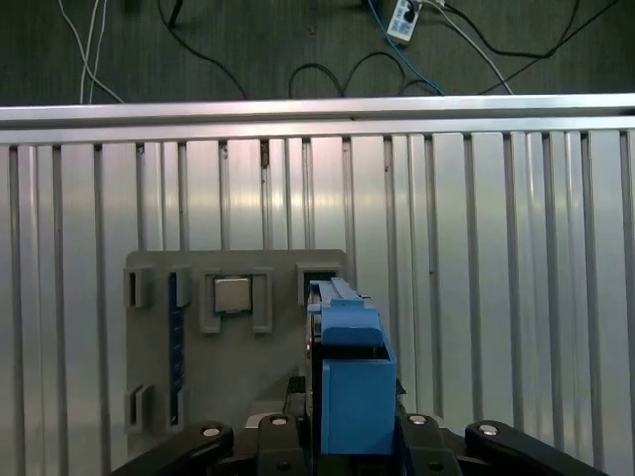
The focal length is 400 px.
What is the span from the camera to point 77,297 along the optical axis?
37.3 centimetres

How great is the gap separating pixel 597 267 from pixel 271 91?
41.87 inches

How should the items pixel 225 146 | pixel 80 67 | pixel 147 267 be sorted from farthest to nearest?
pixel 80 67, pixel 225 146, pixel 147 267

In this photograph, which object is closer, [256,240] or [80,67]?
[256,240]

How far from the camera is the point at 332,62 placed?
123.7 cm

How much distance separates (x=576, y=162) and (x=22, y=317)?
0.56 meters

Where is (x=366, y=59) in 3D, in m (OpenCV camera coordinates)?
(0.163, -0.579, 1.241)

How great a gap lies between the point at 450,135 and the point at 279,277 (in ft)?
0.71

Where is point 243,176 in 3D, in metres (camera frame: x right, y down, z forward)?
(-0.069, -0.064, 0.380)

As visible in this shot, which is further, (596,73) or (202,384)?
(596,73)

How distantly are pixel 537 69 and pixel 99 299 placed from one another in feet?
4.71

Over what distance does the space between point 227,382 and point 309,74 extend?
1.09m

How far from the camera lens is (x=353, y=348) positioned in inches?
4.45

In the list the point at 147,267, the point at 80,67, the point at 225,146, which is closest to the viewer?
the point at 147,267

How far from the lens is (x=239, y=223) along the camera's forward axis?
37.9 cm

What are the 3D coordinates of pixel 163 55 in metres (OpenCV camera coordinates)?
(-0.476, -0.588, 1.223)

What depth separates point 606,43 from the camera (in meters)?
1.28

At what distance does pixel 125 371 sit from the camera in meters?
0.37

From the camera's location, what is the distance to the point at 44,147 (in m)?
0.38

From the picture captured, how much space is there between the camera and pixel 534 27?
1.27 meters

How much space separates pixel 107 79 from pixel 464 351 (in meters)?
1.31

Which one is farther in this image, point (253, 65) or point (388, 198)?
point (253, 65)

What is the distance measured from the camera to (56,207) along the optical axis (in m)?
0.38
